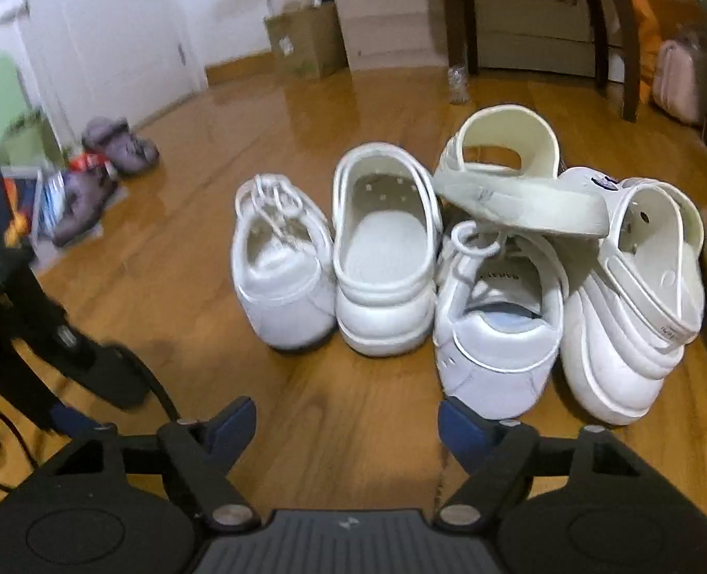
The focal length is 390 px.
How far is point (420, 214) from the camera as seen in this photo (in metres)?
0.388

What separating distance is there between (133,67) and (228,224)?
1.345 meters

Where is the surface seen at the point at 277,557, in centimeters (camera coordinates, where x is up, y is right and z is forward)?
(-3.8, -1.1, 4.4)

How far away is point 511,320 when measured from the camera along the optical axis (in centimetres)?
28.0

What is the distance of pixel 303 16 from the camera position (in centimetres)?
102.7

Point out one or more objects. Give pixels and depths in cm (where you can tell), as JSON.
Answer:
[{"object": "cream slide sandal", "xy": [516, 197], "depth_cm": 19.8}, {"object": "laced sneaker", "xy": [283, 280], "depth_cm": 28.3}, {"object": "cardboard box", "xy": [306, 43], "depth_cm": 110.1}, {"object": "clog", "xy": [384, 264], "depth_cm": 31.4}, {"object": "pink bag", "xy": [678, 82]}, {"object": "wooden floor", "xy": [163, 275], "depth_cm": 46.0}]

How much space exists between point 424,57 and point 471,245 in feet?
3.795

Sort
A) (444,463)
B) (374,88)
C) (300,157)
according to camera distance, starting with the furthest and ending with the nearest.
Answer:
(374,88), (300,157), (444,463)

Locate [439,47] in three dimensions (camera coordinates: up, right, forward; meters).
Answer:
(0.792, 0.280, 1.077)

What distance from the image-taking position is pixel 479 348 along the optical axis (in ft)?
0.692

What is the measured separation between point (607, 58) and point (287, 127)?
36.95 inches

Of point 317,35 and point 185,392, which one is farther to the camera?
point 317,35

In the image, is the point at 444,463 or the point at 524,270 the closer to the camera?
the point at 444,463

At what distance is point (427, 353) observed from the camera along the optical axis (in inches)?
11.96

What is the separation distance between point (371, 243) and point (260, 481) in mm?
221

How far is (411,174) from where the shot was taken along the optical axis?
326 millimetres

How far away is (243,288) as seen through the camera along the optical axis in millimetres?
292

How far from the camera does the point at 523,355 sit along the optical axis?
203 millimetres
